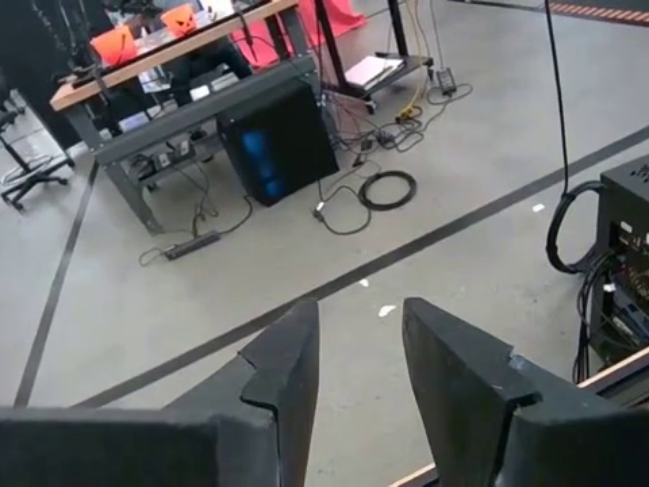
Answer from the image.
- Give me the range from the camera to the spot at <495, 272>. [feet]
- roughly 4.8 feet
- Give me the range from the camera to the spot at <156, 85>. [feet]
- roughly 7.8 feet
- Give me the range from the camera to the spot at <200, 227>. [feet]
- roughly 7.6 feet
